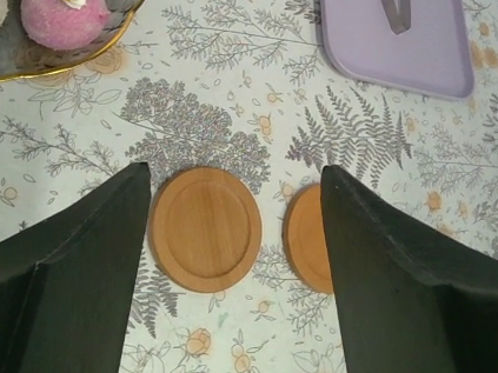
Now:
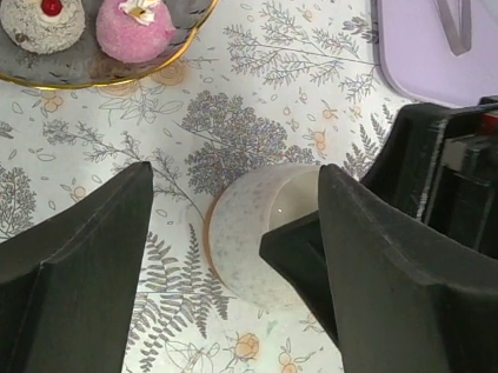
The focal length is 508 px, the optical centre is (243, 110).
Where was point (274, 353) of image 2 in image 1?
[227, 346]
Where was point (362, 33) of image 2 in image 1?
[304, 13]
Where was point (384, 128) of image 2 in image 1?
[329, 110]
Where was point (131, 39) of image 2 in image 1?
[61, 24]
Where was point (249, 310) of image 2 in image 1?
[199, 304]
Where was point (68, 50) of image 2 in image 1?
out of view
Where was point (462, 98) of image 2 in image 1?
[402, 77]
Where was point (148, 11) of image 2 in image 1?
out of view
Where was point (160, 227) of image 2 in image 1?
hidden
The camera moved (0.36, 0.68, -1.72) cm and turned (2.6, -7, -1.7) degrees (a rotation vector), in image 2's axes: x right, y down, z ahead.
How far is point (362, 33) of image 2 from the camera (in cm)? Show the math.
In image 1: (304, 13)
Lens distortion: small
With the camera's turn undone = (304, 13) rotated by (-2.6, 7, 1.7) degrees = (370, 38)
Shift in x = 370 − 362 = 8 px, too small to triangulate
Depth by eye ≈ 49.4 cm
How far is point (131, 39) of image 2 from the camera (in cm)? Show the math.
In image 1: (61, 24)
Lens distortion: small
With the camera's turn undone = (61, 24) rotated by (-2.6, 7, 1.7) degrees = (132, 46)
Shift in y = 46 − 39 = 7 px, too small to triangulate
Depth by eye ≈ 35.0 cm
